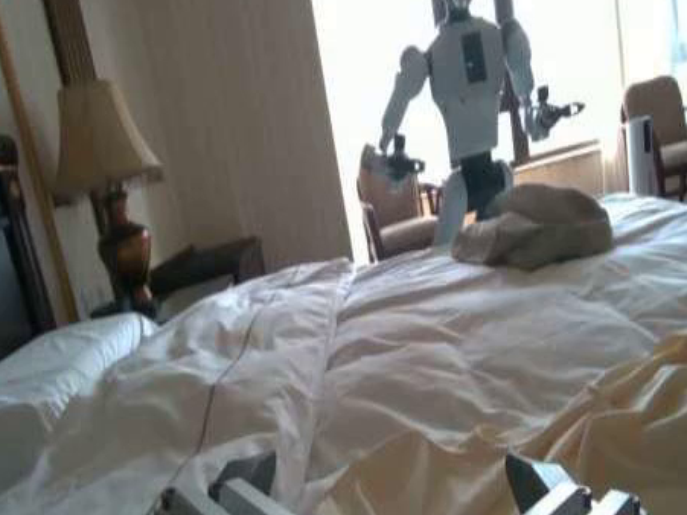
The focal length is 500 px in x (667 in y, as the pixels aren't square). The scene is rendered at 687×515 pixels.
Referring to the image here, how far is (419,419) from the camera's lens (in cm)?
71.7

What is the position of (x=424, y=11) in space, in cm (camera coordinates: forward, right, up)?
(459.6, 74.3, 167.3)

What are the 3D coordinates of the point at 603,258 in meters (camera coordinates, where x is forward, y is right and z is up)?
(1.087, 0.587, -0.001)

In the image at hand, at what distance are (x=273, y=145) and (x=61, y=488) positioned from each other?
294.7cm

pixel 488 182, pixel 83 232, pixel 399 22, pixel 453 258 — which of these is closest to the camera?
pixel 453 258

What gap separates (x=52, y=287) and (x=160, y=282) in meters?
0.852

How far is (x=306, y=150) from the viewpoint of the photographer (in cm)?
355.3

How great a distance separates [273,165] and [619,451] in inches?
126.78

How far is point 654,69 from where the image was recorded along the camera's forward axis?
438.8 cm

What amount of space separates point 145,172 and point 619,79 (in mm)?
4077

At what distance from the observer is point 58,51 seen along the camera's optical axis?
2.335 metres

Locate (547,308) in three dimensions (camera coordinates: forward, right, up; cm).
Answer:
(93.6, 39.6, -7.4)

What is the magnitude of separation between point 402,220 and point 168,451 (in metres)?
3.287

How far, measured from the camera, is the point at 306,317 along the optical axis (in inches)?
45.61

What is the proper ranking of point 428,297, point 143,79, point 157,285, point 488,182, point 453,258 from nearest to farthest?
point 428,297 < point 453,258 < point 488,182 < point 157,285 < point 143,79

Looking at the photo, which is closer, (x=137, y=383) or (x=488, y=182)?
(x=137, y=383)

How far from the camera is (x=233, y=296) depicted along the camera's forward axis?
1.481 meters

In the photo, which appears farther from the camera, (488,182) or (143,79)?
(143,79)

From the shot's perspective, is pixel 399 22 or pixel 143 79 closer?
pixel 143 79

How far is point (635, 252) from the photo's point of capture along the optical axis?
1067 mm

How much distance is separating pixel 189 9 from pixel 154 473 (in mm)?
3249

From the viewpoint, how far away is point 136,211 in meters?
2.869

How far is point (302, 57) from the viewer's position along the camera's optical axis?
353.5cm
